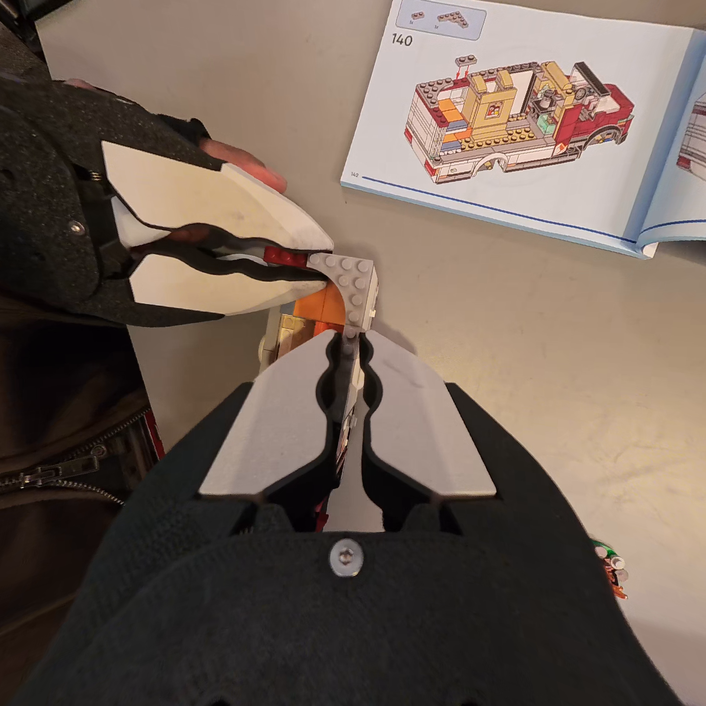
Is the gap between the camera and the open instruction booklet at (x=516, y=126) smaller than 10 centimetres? No.
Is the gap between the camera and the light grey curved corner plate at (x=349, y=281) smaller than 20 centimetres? Yes.
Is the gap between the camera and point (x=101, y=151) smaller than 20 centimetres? Yes.
